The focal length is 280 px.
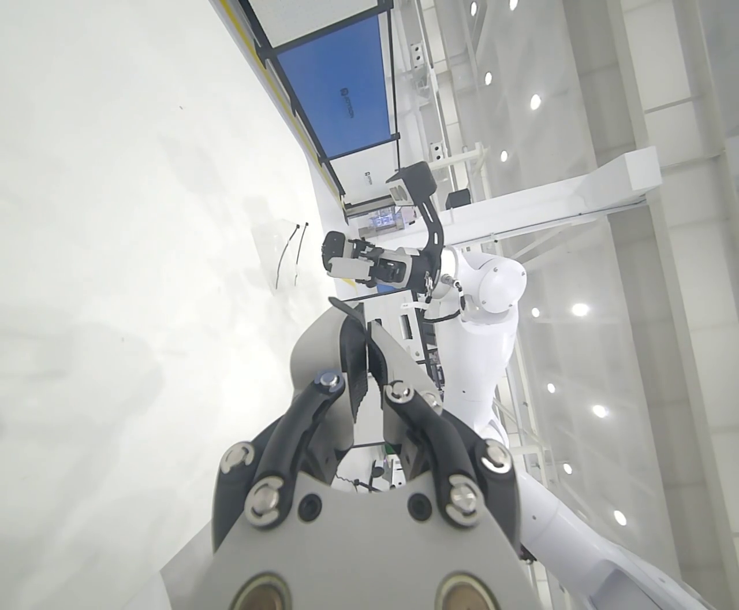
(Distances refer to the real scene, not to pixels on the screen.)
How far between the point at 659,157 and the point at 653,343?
205.8cm

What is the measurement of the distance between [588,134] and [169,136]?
4741 mm

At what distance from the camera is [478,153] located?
4.556 meters

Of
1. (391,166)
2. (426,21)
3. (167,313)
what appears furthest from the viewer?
(426,21)

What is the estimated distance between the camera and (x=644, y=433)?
3174mm

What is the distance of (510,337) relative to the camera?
0.395 metres

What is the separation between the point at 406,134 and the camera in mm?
4904

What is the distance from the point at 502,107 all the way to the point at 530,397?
540.1 cm

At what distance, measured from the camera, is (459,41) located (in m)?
4.753

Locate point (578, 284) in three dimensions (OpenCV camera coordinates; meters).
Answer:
(3.223, -0.573, 3.903)

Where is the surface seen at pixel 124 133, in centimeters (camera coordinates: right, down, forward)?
(-18.0, -14.1, 19.0)

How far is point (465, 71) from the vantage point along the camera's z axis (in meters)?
4.864

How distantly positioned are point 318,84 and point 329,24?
0.448 m

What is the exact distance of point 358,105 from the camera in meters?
2.412

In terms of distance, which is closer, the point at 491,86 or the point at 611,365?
the point at 611,365

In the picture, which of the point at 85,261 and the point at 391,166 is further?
the point at 391,166

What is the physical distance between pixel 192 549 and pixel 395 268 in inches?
12.15

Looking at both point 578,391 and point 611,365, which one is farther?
point 578,391

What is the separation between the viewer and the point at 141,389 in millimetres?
168

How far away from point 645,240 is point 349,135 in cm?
366.9

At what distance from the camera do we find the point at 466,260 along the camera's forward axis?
0.352m

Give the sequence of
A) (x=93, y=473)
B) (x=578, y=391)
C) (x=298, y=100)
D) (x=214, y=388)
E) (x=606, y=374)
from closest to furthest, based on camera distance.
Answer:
(x=93, y=473), (x=214, y=388), (x=298, y=100), (x=606, y=374), (x=578, y=391)

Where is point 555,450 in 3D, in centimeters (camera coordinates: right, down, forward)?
(351.5, 236.7, 476.7)
